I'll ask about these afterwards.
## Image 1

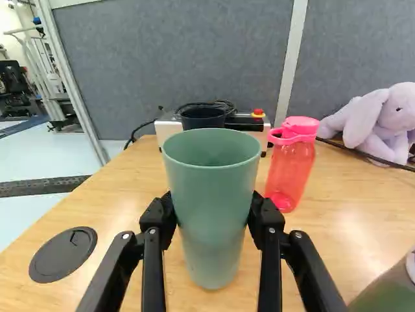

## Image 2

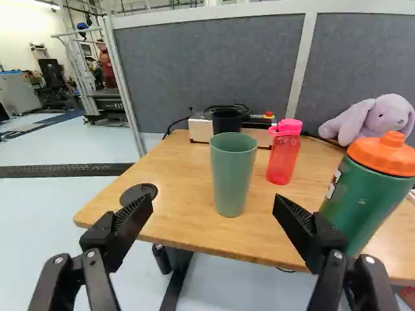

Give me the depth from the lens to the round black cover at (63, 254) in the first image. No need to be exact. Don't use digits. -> Twenty-three centimetres.
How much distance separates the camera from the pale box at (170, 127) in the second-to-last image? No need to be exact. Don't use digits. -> Forty-eight centimetres.
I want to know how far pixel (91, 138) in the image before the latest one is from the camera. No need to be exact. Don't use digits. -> Seventy-three centimetres.
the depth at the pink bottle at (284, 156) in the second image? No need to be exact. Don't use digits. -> Thirty-nine centimetres.
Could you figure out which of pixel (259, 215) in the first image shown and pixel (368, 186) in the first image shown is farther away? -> Pixel (368, 186) in the first image shown.
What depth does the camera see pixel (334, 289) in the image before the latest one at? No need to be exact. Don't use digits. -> Eight centimetres.
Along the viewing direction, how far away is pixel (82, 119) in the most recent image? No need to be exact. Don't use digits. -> Three hundred sixty-five centimetres.
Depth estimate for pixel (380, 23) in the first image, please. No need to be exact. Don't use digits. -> Forty-four centimetres.
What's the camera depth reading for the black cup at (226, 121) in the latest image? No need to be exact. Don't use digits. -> Forty-two centimetres.
